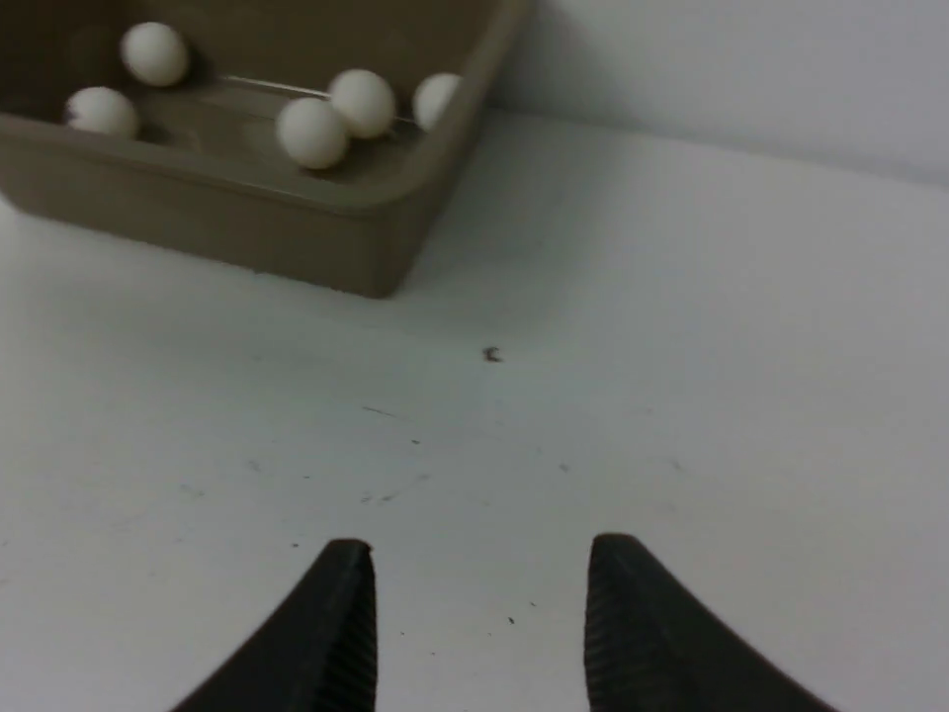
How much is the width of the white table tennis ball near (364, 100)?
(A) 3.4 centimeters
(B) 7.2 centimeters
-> A
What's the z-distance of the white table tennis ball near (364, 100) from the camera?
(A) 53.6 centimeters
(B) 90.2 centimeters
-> A
